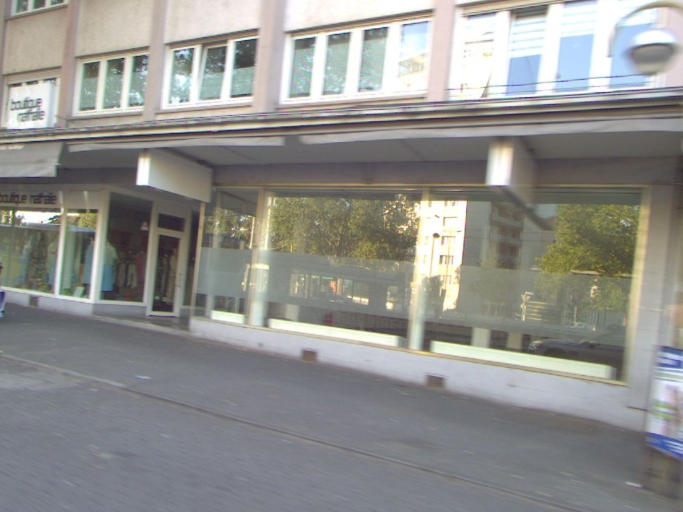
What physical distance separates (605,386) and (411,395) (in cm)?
266

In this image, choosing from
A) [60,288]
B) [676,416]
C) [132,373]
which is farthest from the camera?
[60,288]

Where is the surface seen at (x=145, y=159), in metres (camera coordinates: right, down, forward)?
(-3.41, -1.61, 10.53)

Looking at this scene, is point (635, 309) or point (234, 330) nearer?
point (635, 309)

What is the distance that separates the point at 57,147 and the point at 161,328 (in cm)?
394

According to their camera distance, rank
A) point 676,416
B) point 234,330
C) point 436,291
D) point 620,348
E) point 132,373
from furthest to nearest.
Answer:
1. point 234,330
2. point 436,291
3. point 620,348
4. point 132,373
5. point 676,416

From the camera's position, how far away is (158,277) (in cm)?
1798

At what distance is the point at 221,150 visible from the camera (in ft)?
35.3

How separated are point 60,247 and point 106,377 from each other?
309 inches

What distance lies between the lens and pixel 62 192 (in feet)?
47.2

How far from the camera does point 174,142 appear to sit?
9.82 meters

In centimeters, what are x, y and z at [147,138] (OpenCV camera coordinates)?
(-325, -188, 1013)

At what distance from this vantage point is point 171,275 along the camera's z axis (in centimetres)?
1847

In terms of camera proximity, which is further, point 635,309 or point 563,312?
point 563,312

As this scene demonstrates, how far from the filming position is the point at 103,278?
13988 mm

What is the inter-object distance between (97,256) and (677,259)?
11237mm

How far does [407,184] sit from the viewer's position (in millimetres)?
10250

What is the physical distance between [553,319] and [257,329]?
5226 mm

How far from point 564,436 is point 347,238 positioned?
445 inches

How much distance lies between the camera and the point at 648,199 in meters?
8.64

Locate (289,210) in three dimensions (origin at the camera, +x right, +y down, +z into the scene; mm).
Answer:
(-1267, -1034, 14638)

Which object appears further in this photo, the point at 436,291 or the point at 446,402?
the point at 436,291

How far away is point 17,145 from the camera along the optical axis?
11754 millimetres
